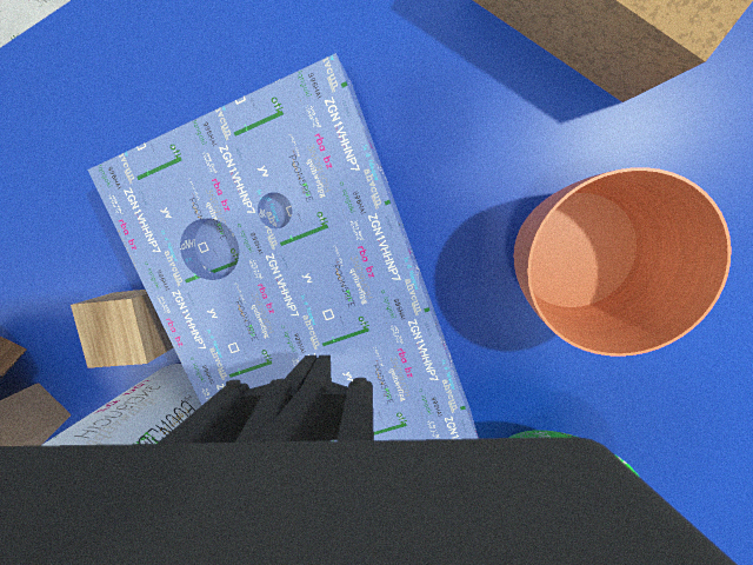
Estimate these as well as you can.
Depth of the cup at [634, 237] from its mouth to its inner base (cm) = 5.2 cm
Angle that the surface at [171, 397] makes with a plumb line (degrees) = 0°
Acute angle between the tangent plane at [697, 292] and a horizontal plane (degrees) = 87°
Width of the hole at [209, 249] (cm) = 3.1 cm
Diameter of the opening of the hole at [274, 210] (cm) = 1.7 cm
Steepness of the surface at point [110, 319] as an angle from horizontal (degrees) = 0°
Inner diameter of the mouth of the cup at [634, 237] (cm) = 7.7 cm
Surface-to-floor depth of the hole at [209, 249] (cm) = 1.3 cm
